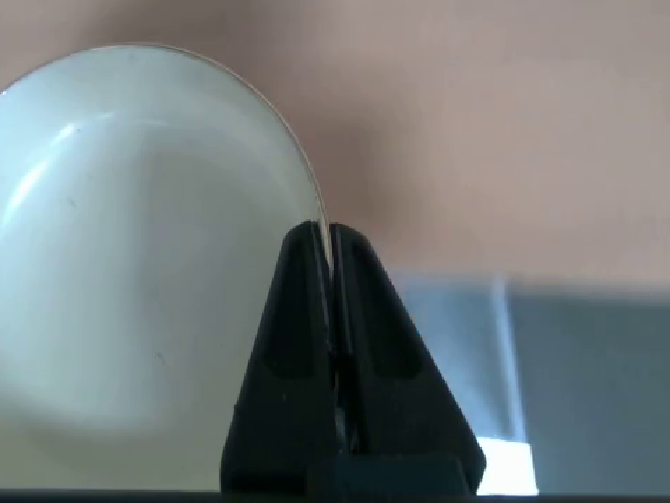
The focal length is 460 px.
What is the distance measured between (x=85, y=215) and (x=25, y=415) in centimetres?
7.6

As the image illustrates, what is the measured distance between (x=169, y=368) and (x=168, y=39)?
146mm

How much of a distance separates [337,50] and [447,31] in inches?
1.74

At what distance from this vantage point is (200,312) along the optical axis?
0.541ft

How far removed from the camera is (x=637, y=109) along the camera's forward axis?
0.570 feet

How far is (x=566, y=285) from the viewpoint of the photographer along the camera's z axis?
0.171 meters

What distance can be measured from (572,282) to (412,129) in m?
0.081

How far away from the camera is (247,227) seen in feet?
0.534

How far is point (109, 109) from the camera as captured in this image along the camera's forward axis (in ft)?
0.535

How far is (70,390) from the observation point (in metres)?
0.159

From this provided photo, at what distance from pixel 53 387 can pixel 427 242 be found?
0.492 ft

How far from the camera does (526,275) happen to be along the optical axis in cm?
17.2

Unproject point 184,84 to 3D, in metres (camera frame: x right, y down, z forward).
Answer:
(-0.051, -0.057, 0.151)

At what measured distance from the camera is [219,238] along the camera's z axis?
0.166m

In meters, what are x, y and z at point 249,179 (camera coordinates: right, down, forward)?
(-0.031, -0.026, 0.162)

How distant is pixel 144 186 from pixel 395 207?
0.319 ft

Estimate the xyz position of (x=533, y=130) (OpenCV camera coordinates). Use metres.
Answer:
(0.074, -0.045, 0.177)

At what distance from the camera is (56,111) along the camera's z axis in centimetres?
16.1
